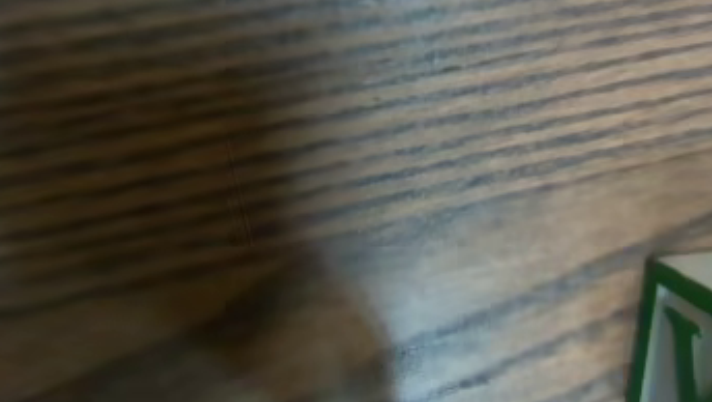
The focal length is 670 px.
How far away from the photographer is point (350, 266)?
9.5cm

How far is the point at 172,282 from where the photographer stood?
90mm

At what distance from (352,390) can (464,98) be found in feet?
0.151

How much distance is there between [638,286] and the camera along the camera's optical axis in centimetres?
10.7

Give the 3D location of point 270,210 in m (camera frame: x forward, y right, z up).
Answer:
(0.091, -0.012, -0.001)

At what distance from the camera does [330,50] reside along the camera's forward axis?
0.284ft

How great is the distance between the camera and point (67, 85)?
0.081 metres

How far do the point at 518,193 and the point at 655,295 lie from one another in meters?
0.029

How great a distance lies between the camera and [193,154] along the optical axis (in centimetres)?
8.6

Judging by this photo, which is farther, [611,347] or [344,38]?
[611,347]

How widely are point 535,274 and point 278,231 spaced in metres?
0.040

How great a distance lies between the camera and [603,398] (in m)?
0.112

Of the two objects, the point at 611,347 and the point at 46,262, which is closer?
the point at 46,262

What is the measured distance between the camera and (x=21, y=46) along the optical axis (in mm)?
79

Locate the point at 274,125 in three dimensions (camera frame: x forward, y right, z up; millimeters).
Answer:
(88, -11, 10)

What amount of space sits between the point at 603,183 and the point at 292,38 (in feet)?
0.167

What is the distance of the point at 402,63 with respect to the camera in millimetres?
89

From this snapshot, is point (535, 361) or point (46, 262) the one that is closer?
point (46, 262)

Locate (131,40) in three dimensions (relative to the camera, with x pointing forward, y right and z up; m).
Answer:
(0.081, -0.027, 0.019)

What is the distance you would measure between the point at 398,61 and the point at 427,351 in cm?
4.4
